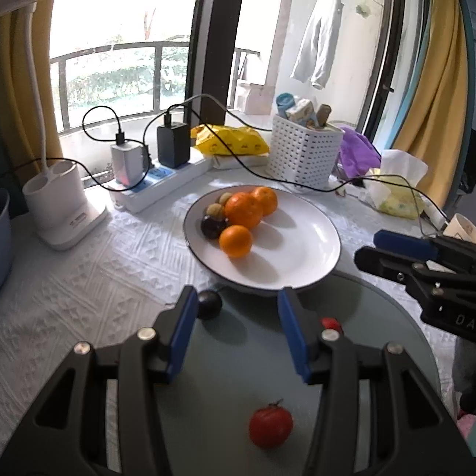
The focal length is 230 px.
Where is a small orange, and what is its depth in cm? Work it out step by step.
Pixel: (267, 197)
Edge pixels: (259, 187), (273, 210)
Apparent size = sqrt((273 - 259)^2 + (210 - 187)^2) = 27 px
True size: about 3.6 cm
Distance = focal length * true size / apparent size = 230 * 3.6 / 27 = 30.7 cm
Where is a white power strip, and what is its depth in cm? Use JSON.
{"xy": [161, 181], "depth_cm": 30.3}
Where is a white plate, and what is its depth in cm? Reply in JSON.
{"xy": [297, 245], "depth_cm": 26.1}
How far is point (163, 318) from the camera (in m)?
0.088
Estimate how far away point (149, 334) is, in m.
0.075
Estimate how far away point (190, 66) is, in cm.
34.6
